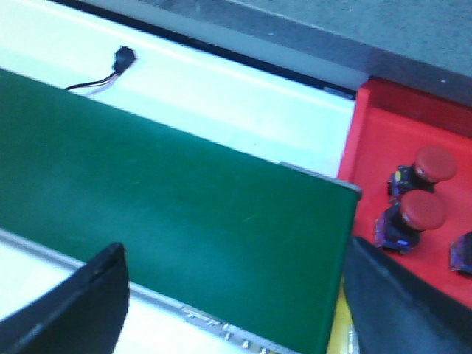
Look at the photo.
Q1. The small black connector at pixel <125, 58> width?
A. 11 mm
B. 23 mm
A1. B

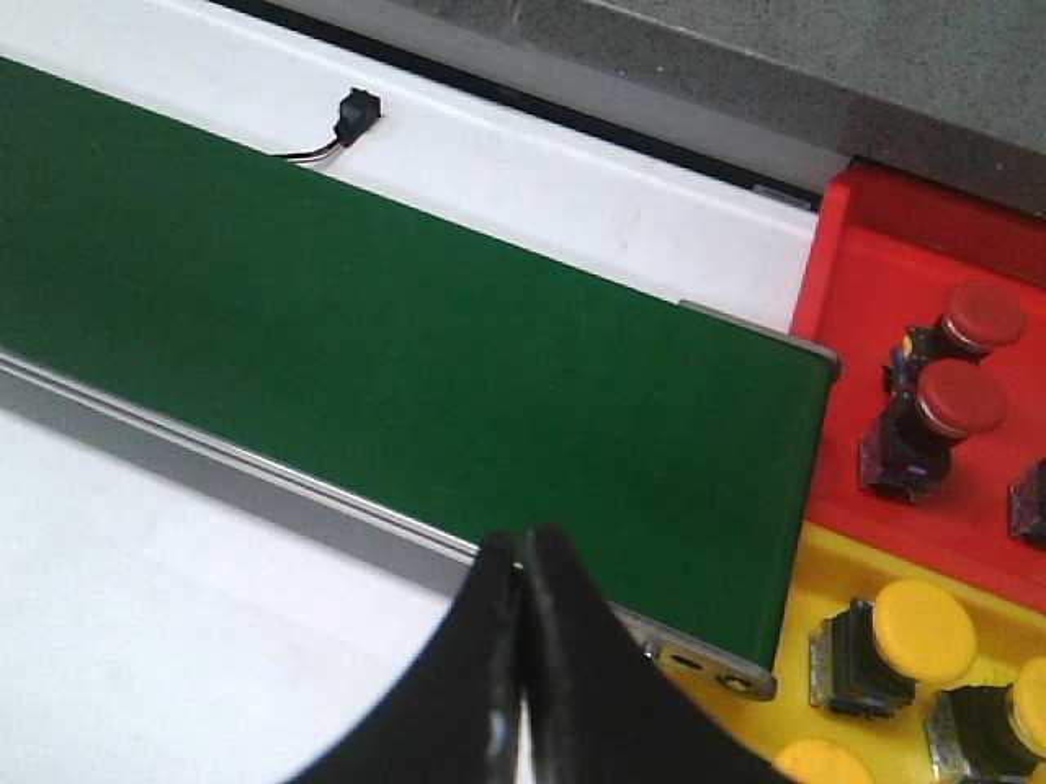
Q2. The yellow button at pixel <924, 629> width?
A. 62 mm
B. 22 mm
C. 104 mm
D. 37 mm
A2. D

